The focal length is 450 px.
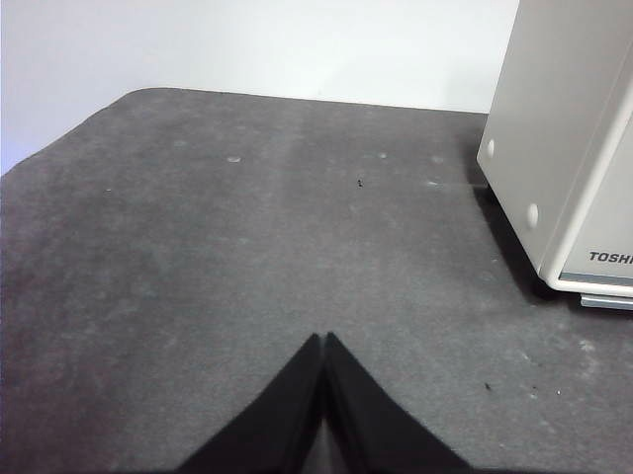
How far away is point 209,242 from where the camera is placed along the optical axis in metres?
0.37

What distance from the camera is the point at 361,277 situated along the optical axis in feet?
1.13

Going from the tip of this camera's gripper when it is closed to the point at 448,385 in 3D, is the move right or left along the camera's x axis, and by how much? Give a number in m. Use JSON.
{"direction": "right", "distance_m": 0.072}

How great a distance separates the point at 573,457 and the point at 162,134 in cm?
52.5

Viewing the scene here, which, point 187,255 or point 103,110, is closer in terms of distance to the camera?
point 187,255

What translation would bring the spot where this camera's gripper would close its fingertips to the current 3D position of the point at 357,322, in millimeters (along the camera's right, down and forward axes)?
(22, 28, 180)

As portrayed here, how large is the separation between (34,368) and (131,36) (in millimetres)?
576

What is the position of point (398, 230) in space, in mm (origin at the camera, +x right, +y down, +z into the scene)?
(67, -6, 405)

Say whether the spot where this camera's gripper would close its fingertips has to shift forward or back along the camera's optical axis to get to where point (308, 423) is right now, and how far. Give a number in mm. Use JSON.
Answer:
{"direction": "back", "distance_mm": 29}

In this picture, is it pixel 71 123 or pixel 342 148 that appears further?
pixel 71 123

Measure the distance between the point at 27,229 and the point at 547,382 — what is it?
402 mm

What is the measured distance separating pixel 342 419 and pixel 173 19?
713 mm

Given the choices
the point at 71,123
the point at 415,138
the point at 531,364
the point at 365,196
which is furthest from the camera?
the point at 71,123

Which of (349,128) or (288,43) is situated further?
(288,43)

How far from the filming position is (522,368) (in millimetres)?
278

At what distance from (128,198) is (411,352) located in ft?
0.97

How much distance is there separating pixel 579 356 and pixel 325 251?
0.632 feet

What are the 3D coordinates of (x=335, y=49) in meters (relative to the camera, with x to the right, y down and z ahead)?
(0.018, -0.282, 0.674)

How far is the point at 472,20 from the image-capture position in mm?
643

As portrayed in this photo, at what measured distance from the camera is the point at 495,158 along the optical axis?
415 mm

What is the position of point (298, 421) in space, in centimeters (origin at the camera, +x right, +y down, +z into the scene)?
(-0.5, 3.4, 8.4)

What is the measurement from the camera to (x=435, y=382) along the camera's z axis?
0.27 m

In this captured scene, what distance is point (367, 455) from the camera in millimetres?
68

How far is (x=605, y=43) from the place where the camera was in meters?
0.25

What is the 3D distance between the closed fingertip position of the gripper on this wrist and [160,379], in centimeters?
16.9

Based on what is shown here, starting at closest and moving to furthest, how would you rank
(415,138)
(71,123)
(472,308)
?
(472,308) < (415,138) < (71,123)

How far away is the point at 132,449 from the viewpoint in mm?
220
